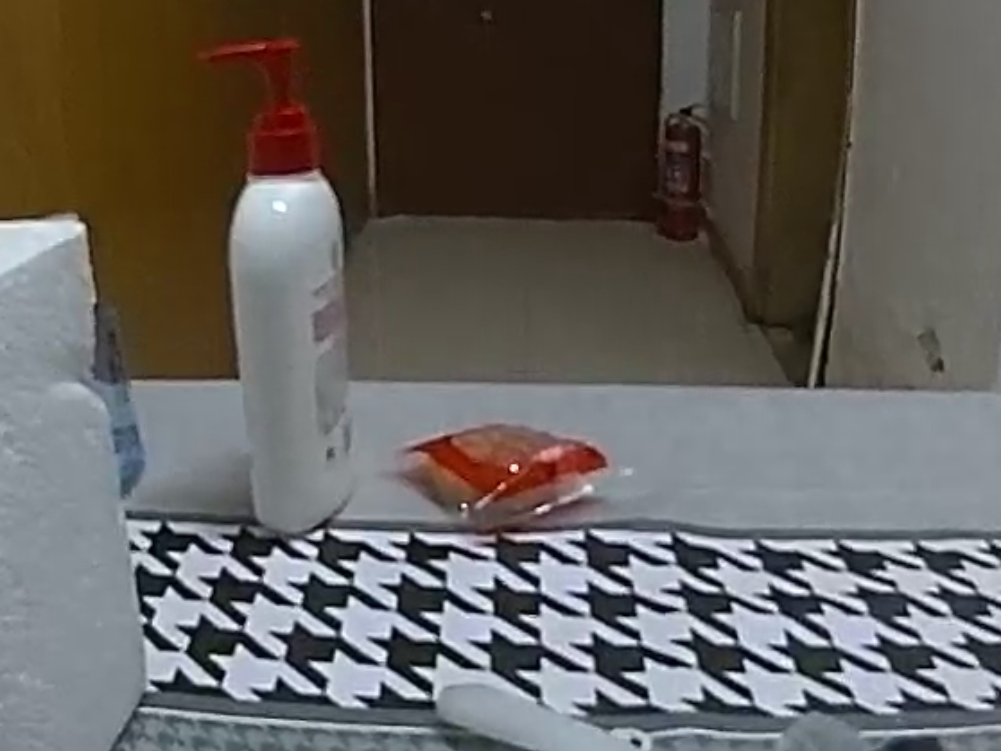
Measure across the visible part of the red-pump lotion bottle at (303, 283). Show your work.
Real size ≈ 4.6 cm
Opposite edges: (231, 291), (343, 280)
Size in the image = √((343 − 231)² + (291 − 280)²) = 113 px
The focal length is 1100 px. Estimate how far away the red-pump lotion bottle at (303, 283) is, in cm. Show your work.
Depth = focal length × real size ÷ size in the image = 1100 × 4.6 ÷ 113 = 44.8 cm
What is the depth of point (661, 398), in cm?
57.7
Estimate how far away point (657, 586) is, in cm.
41.2
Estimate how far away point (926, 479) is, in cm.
48.0
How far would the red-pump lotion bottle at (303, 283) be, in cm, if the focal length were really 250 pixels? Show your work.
Depth = focal length × real size ÷ size in the image = 250 × 4.6 ÷ 113 = 10.2 cm
